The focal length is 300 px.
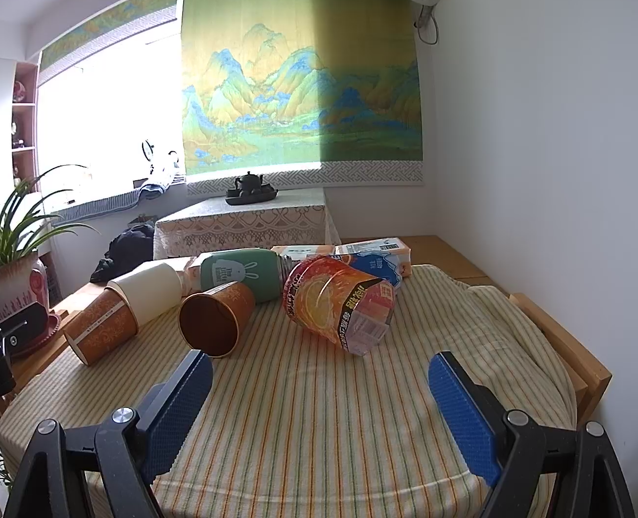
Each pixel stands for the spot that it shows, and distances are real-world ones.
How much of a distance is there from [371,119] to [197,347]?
1.70 metres

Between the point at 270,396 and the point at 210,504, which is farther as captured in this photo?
the point at 270,396

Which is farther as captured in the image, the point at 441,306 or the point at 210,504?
the point at 441,306

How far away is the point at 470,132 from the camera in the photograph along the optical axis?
1240 mm

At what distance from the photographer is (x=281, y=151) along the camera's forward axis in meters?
1.72

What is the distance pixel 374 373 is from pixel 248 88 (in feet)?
5.93

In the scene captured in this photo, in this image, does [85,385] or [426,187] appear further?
[426,187]

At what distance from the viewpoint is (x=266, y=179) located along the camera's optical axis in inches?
69.68

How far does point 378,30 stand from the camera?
144.8 cm

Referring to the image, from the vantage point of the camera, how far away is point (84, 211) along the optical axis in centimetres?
177.9

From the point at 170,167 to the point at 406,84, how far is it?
207.5 cm

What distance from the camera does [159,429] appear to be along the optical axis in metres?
0.07

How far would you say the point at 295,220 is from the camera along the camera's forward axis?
44.54 inches

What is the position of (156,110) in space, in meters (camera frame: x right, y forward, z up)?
(-1.454, 2.191, 1.345)

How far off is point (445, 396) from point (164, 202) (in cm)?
205.1

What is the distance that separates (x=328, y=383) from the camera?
10.36 inches

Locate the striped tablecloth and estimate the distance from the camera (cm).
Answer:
(318,420), 21.9 cm

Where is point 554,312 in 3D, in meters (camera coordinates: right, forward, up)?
(0.782, 0.766, -0.168)
